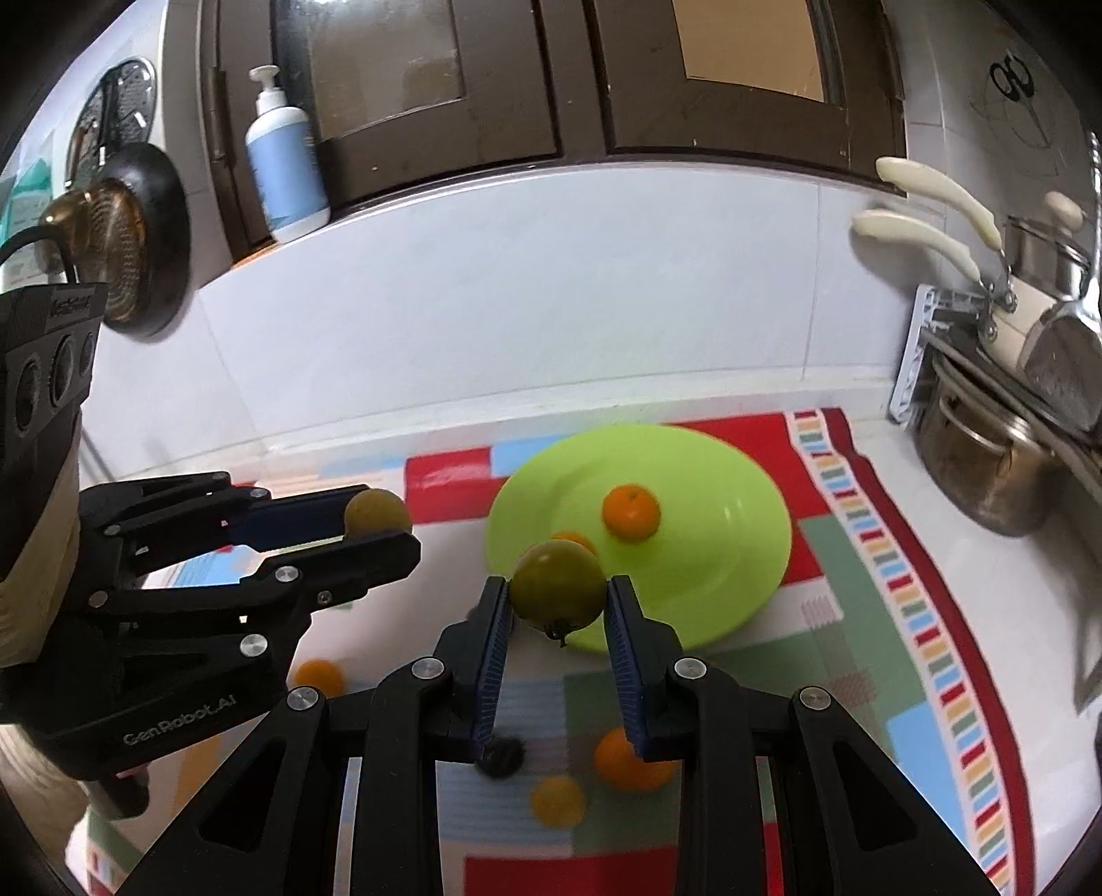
Operator: When the wrist drifts left in the image from above the brownish-yellow round fruit at column 377, row 508, is it going away from or toward the yellow-green fruit at column 556, row 589?
Robot: away from
Operator: If the picture were rotated 270 degrees clockwise, would the brownish-yellow round fruit at column 377, row 508 appear below or above the yellow-green fruit at column 556, row 589?
Robot: below
